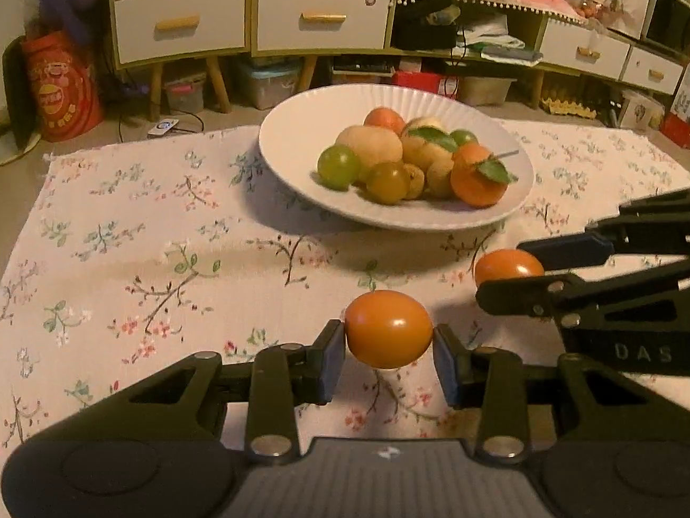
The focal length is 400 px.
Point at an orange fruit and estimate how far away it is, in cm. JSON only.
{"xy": [388, 328], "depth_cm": 14.4}
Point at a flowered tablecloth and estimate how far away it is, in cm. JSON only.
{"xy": [135, 260], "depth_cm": 20.6}
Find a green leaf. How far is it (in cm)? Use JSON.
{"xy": [494, 172], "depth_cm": 23.9}
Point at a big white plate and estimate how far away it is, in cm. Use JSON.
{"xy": [294, 132], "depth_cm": 29.9}
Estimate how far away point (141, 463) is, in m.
0.048
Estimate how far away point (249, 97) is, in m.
1.090
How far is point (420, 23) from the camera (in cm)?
101.1
